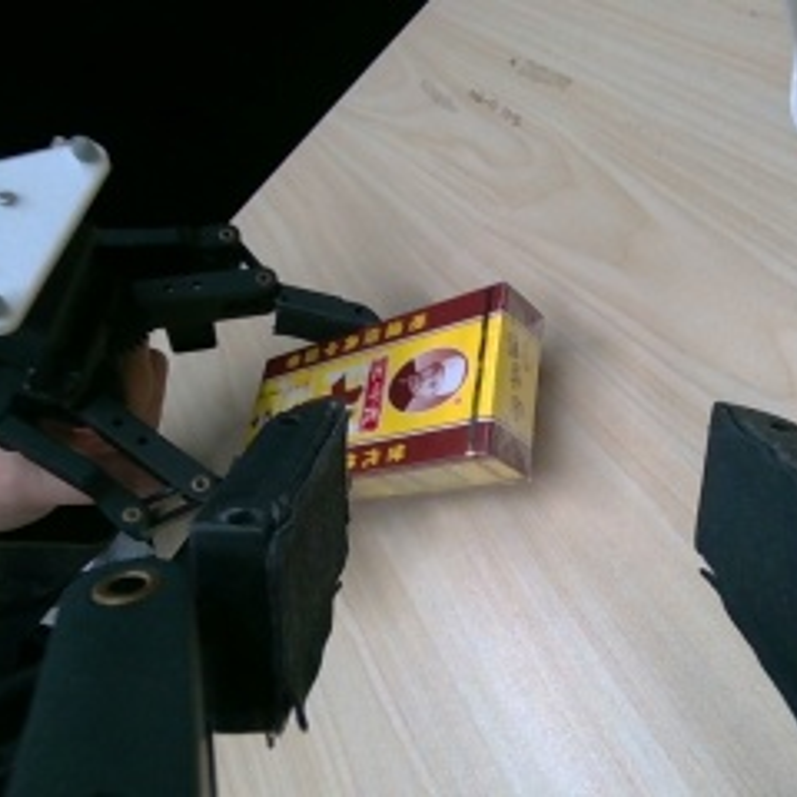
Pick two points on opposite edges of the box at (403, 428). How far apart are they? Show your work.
True size ~ 6.2 cm
Opposite edges: (390, 319), (411, 494)
Size in the image = sqrt((411 - 390)**2 + (494 - 319)**2) = 176 px
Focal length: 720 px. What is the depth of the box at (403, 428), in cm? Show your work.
Distance = focal length * true size / size in the image = 720 * 6.2 / 176 = 25.4 cm
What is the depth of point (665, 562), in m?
0.200
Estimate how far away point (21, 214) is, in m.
0.191
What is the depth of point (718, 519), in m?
0.095
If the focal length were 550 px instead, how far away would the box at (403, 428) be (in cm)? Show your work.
Distance = focal length * true size / size in the image = 550 * 6.2 / 176 = 19.4 cm
